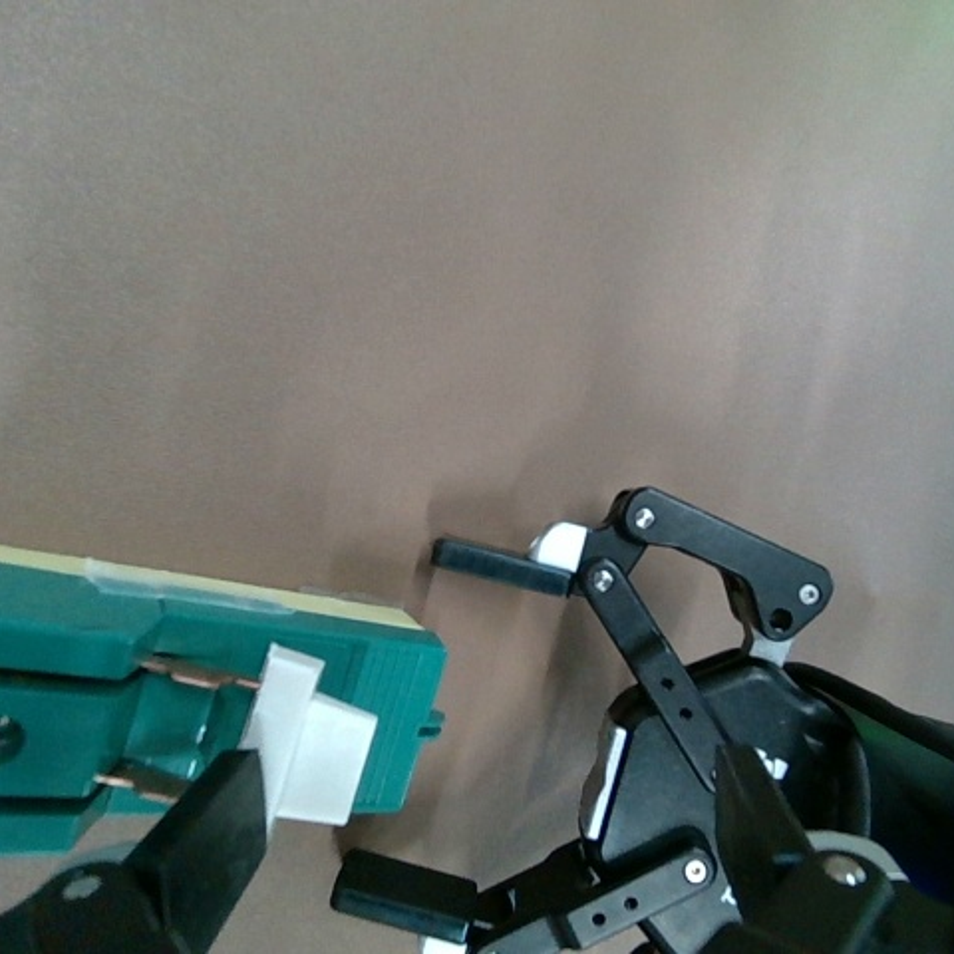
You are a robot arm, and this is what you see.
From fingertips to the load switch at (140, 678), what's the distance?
7.1 centimetres.

